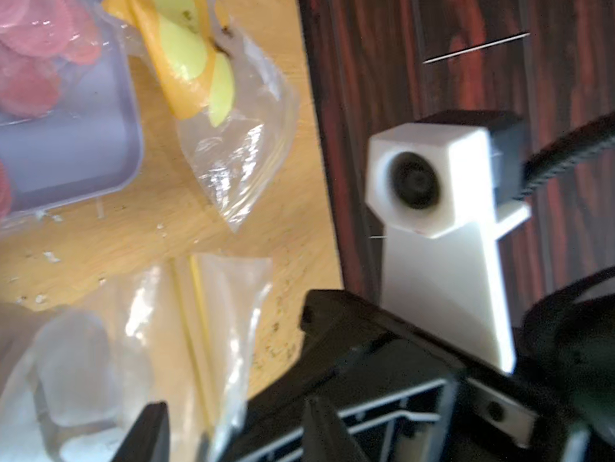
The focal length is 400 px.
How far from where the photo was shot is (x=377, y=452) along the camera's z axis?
14.0 centimetres

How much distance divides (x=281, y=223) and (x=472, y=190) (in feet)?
1.176

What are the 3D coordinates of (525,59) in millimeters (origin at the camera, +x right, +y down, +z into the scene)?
(253, -195, 521)

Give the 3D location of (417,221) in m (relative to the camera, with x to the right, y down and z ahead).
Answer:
(0.034, -0.004, 0.140)

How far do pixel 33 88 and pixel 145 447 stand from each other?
20.2 centimetres

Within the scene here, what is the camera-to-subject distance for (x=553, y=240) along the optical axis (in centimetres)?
57.6

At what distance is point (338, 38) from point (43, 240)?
19.80 inches

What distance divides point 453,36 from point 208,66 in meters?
0.399

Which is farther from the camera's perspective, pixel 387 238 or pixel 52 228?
pixel 52 228

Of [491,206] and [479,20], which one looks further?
[479,20]

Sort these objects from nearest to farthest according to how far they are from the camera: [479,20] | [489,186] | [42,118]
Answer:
[489,186]
[42,118]
[479,20]

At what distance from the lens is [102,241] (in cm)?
25.1

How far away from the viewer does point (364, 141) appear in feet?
2.039

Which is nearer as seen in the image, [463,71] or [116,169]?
[116,169]

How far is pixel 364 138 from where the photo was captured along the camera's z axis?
0.620 meters

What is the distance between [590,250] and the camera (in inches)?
22.27

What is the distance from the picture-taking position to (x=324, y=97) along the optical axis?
62.1cm

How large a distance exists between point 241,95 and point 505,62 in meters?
0.376

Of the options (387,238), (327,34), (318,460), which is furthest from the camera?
(327,34)

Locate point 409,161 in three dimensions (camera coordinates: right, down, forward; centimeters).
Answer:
(3.2, -2.2, 13.7)

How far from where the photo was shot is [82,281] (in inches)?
9.33

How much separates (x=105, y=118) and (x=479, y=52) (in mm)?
470

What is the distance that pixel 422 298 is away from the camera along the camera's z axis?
0.160 metres
